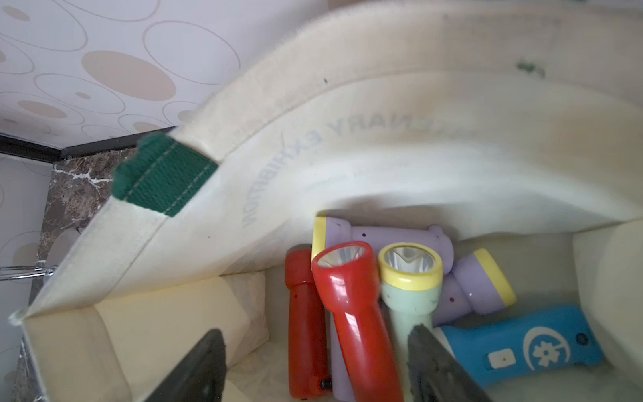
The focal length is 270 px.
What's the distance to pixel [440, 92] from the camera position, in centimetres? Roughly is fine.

about 12 cm

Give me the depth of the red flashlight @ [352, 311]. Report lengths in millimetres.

about 184 mm

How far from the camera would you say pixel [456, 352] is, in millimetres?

about 213 mm

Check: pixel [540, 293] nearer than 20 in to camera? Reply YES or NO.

YES

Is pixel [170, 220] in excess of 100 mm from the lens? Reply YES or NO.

YES

